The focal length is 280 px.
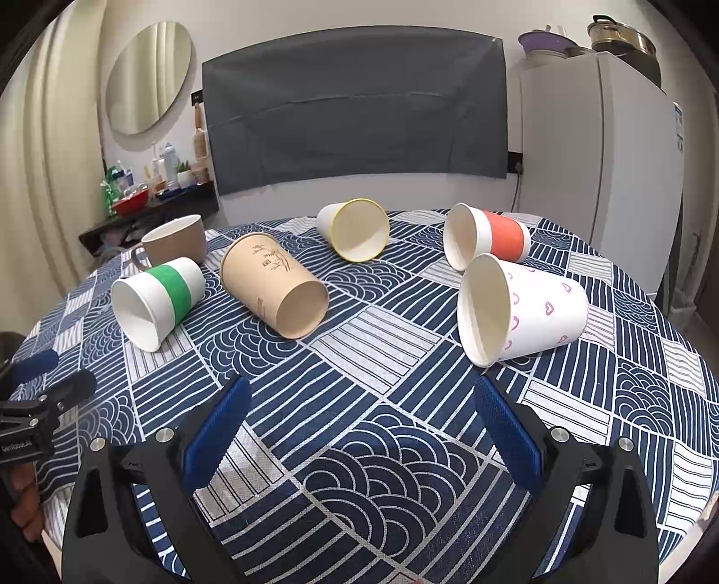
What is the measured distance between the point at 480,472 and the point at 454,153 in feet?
3.35

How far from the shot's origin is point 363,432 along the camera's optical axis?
0.473 ft

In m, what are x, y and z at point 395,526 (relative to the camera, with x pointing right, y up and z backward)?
(0.017, -0.106, -0.096)

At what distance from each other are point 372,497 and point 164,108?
54.60 inches

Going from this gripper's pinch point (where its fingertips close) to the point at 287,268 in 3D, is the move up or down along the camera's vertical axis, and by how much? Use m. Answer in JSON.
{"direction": "up", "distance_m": 0.059}

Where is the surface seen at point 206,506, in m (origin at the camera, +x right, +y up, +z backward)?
(-0.081, -0.111, -0.099)

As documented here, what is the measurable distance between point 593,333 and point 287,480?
0.897 feet

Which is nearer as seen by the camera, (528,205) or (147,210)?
(147,210)

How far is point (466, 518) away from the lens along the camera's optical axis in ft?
0.31

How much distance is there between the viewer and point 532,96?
65.2 cm

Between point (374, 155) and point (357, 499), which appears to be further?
point (374, 155)

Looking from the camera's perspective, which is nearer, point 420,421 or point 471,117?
point 420,421

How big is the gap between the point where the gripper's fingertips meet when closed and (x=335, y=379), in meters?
0.06

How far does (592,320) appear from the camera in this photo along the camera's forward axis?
202mm

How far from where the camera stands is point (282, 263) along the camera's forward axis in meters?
0.21

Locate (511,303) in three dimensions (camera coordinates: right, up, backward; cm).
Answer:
(8.4, -0.3, -13.6)

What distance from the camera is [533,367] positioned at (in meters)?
0.17

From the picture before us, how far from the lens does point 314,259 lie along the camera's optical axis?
0.34 meters

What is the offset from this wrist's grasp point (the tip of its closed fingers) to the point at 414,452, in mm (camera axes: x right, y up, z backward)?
(29, -46, -1)

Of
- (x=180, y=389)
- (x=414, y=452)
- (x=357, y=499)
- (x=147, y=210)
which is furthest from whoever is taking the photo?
(x=147, y=210)

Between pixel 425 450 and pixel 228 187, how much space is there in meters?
1.14

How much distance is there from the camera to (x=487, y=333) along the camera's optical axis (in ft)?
0.60

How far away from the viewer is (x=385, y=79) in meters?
0.73

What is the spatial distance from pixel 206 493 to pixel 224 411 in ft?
0.26

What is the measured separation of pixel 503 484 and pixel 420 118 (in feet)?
3.35

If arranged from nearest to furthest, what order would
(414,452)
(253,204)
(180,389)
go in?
(414,452) < (180,389) < (253,204)

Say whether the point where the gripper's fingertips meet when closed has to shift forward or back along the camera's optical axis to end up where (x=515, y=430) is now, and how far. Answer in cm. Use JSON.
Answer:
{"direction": "back", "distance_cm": 5.7}
